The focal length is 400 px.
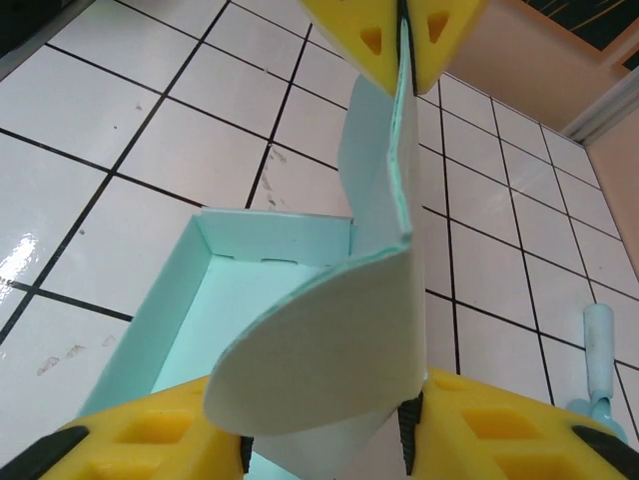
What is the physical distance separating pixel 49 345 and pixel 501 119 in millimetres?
619

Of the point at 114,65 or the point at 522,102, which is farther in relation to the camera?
the point at 522,102

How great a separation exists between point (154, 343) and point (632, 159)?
737 millimetres

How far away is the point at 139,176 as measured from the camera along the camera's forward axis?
11.50 inches

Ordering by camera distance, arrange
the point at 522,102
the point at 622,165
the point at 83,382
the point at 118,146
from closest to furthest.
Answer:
the point at 83,382, the point at 118,146, the point at 622,165, the point at 522,102

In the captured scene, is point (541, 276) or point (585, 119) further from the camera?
point (585, 119)

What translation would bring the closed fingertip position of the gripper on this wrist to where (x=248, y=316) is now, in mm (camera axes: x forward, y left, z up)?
(158, 47, -11)

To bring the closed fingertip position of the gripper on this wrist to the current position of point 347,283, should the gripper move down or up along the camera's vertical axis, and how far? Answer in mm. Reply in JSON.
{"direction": "up", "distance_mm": 29}

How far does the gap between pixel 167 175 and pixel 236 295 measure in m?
0.114

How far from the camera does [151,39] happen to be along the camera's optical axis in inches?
14.73

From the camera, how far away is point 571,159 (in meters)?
0.621

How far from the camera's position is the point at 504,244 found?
0.431 meters

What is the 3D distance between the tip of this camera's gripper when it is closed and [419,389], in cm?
2.6

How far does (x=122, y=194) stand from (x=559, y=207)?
525mm

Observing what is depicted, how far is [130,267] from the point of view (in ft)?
0.834

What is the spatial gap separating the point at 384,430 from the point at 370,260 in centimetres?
25.5

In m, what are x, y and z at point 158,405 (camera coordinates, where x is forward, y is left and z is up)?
(0.072, 0.030, -0.030)

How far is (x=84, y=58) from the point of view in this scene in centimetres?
33.0

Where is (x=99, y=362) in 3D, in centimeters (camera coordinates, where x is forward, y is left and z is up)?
(21.9, 12.3, -6.6)

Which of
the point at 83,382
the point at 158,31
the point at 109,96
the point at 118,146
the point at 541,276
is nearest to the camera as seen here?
the point at 83,382

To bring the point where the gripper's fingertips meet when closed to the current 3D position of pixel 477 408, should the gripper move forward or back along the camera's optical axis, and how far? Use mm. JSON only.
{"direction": "back", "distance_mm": 24}

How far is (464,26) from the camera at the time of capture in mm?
88

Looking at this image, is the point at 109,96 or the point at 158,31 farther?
the point at 158,31

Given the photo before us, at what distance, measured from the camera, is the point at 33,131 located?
0.907 ft

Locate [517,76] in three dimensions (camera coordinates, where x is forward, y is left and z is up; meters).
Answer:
(0.659, -0.335, 0.282)

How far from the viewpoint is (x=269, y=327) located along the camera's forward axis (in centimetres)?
5.1

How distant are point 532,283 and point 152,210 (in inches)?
14.83
